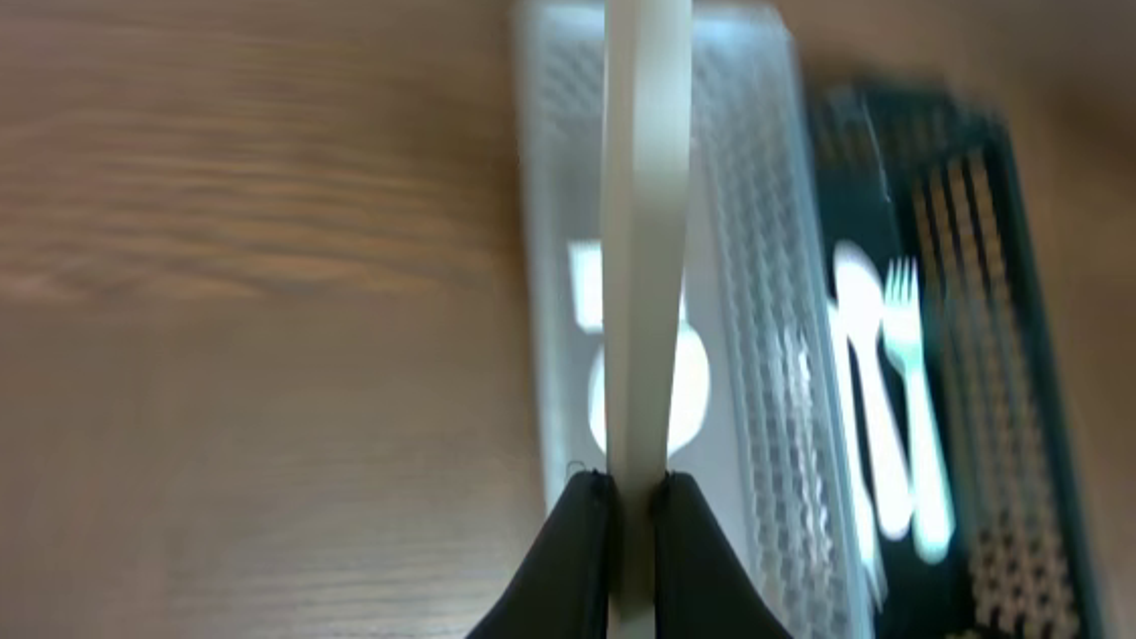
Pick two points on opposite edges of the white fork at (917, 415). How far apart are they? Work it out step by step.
Real size ≈ 16.8 cm
Edge pixels: (895, 263), (939, 561)
Size in the image = √((939 − 895)² + (561 − 263)²) = 301 px
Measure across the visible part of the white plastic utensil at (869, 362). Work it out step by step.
Real size ≈ 16.6 cm
Edge pixels: (852, 244), (895, 538)
Size in the image = √((895 − 852)² + (538 − 244)²) = 297 px
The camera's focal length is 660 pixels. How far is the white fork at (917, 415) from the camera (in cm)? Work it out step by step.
Distance = focal length × real size ÷ size in the image = 660 × 16.8 ÷ 301 = 36.8 cm
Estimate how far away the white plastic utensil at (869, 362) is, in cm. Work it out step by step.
Distance = focal length × real size ÷ size in the image = 660 × 16.6 ÷ 297 = 36.9 cm
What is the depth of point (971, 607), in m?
0.347
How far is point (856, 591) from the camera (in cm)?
34.0
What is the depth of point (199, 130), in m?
0.327
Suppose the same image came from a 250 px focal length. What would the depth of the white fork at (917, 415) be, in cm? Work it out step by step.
Distance = focal length × real size ÷ size in the image = 250 × 16.8 ÷ 301 = 14.0 cm
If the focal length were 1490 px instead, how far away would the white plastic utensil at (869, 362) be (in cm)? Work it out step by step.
Distance = focal length × real size ÷ size in the image = 1490 × 16.6 ÷ 297 = 83.3 cm
